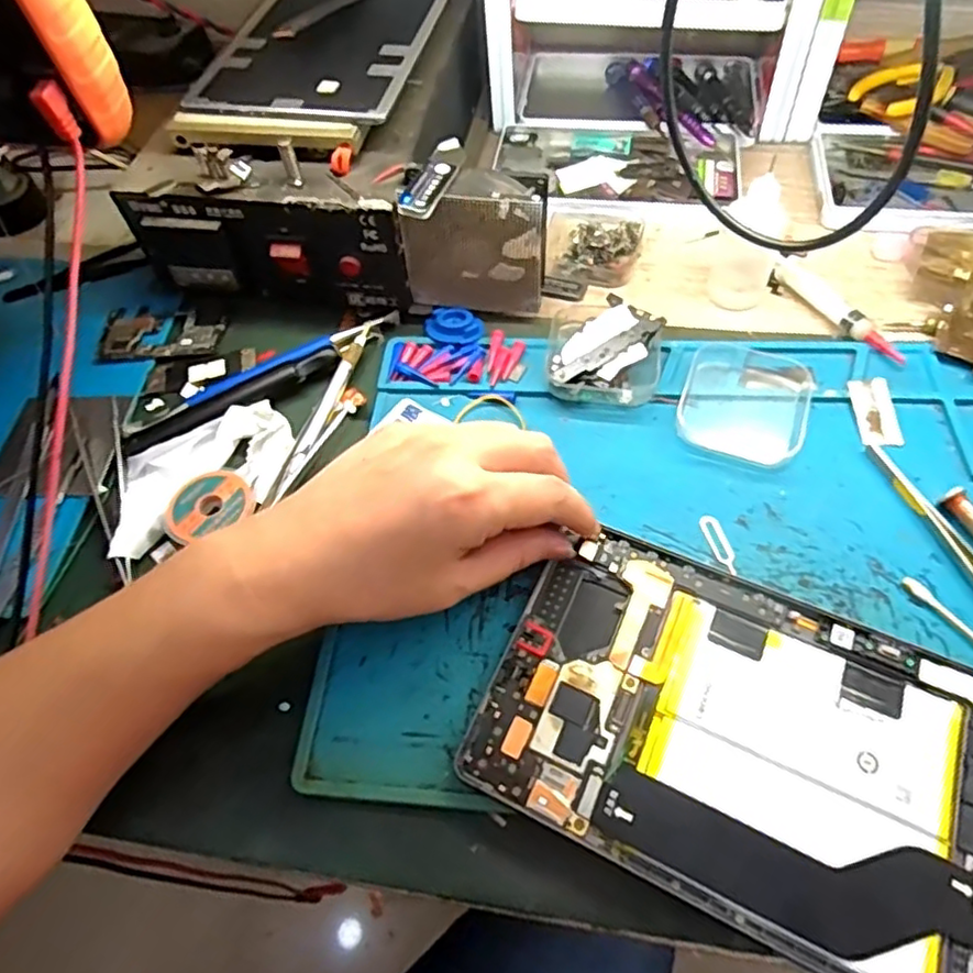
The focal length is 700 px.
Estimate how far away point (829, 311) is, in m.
0.41
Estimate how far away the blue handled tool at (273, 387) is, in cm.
40.9
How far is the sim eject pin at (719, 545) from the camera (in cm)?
33.4
